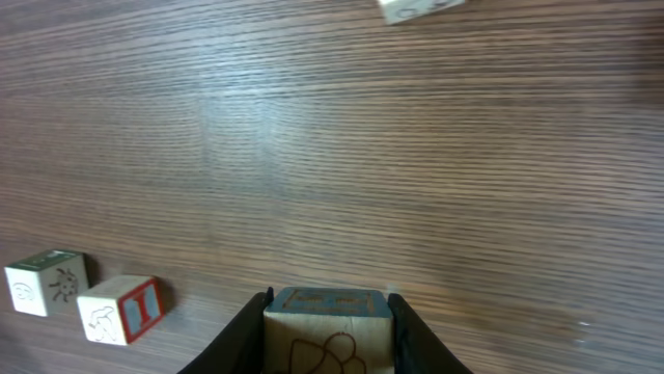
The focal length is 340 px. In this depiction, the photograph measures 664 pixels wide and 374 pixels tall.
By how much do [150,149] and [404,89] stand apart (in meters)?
0.144

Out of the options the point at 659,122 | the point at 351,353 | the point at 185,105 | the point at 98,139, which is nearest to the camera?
the point at 351,353

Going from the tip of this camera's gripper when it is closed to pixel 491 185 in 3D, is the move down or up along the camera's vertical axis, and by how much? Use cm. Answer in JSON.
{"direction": "up", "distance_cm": 3.5}

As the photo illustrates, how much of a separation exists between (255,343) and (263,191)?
0.110 metres

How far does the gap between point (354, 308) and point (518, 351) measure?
0.405 ft

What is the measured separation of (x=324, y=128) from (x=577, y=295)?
135 millimetres

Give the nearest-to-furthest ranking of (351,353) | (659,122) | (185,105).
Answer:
(351,353)
(659,122)
(185,105)

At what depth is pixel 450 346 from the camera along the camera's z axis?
0.167 m

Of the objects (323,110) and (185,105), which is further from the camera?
(185,105)

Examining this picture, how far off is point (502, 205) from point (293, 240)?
0.103 metres

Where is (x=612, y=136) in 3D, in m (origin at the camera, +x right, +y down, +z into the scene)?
(0.111, -0.019, 0.130)

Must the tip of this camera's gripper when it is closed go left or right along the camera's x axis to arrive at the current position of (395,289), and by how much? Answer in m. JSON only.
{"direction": "right", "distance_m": 0.034}

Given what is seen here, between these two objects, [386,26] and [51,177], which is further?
[51,177]

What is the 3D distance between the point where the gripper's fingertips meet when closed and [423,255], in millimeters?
81

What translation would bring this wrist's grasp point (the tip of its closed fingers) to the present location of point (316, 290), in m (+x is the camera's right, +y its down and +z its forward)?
(-0.003, -0.004, 0.003)

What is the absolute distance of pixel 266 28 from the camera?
0.521 ft

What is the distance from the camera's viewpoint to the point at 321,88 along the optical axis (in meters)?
0.158

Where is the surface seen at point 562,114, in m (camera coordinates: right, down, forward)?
(0.094, -0.028, 0.133)

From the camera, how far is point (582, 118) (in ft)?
0.432

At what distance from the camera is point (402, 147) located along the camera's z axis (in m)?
0.153

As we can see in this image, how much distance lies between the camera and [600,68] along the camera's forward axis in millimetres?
127

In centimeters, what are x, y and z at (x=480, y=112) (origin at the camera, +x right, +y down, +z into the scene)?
(6.4, -3.1, 14.1)

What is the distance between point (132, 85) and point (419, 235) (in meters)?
0.174

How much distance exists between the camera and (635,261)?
0.137 m

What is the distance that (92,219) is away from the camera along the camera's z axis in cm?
21.7

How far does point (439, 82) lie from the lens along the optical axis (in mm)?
143

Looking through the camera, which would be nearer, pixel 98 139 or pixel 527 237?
pixel 527 237
